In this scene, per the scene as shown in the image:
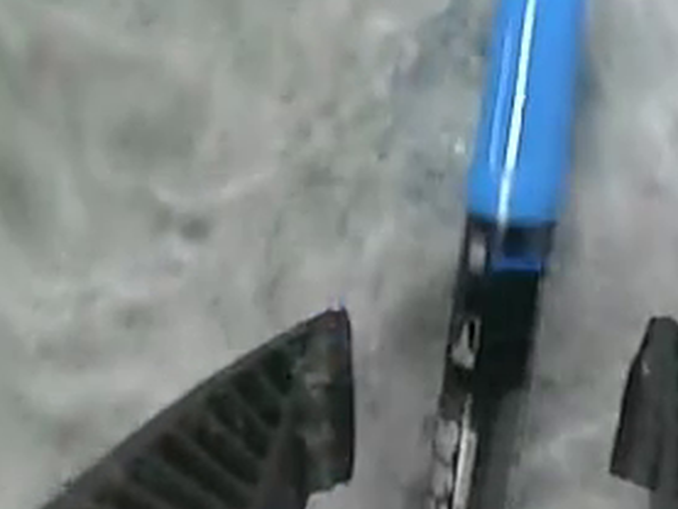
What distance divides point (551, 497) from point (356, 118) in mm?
57

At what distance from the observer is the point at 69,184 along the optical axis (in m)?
0.143

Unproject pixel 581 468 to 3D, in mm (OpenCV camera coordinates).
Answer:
(32, 29, 147)

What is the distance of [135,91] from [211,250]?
0.022 meters

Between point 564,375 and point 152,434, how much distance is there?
2.30 inches

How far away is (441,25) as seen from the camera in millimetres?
139

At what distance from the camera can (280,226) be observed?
143 millimetres

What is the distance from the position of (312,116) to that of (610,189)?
0.041 meters

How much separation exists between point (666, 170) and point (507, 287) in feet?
0.096

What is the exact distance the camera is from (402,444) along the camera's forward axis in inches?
5.78

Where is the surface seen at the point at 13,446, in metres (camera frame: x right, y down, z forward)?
(-0.041, 0.024, 0.147)

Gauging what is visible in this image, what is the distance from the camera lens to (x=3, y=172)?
0.144 m

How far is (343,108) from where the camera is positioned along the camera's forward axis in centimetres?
14.1

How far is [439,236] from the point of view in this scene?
0.470 feet

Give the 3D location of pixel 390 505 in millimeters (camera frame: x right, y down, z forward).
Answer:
(7, 33, 148)

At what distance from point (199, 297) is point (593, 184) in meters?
0.053

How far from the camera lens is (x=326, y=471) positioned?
12.4 cm

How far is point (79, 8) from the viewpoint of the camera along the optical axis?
14.1 cm
